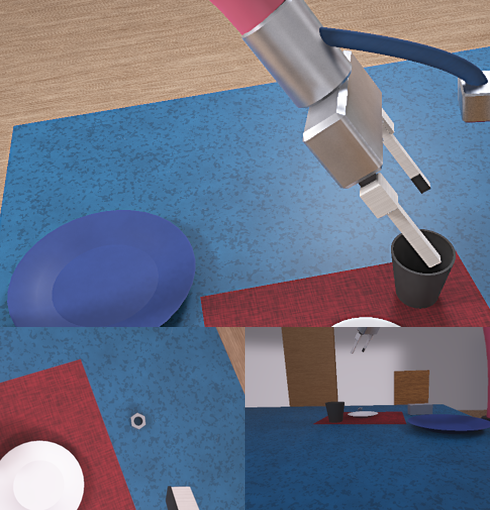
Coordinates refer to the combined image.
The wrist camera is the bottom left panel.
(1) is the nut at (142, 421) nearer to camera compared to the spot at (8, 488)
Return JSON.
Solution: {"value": false}
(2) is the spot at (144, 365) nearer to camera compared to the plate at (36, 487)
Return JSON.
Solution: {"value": false}
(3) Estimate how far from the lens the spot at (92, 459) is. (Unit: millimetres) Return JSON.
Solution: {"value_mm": 415}
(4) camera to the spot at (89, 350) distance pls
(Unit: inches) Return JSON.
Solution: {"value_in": 17}
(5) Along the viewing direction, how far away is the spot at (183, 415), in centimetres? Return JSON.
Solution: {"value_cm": 46}
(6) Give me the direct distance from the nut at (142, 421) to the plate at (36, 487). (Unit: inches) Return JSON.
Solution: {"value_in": 8}
